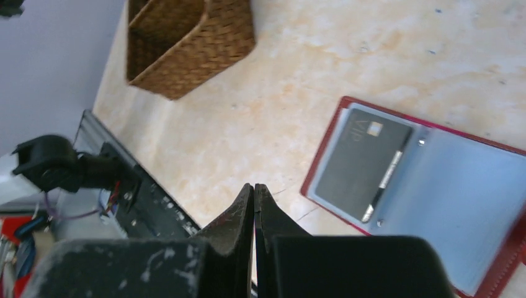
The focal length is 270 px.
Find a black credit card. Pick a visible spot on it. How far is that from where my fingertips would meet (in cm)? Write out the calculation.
Where the fingertips would meet: at (256, 188), depth ≈ 14.9 cm
Black credit card: at (366, 155), depth ≈ 22.5 cm
Ahead = object depth - fingertip depth = 22.5 - 14.9 = 7.6 cm
Right of the fingertips ≈ 9.0 cm
Down from the fingertips ≈ -1.7 cm
Straight-line distance = √(ahead² + right² + down²) = √(7.6² + 9.0² + (-1.7)²) = 11.9 cm
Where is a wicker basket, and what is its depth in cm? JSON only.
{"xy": [190, 35], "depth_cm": 29.9}
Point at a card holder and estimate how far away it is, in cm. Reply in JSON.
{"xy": [451, 202], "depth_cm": 18.5}
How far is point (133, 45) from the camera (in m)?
0.41
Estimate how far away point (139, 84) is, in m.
0.38
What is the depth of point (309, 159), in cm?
27.1
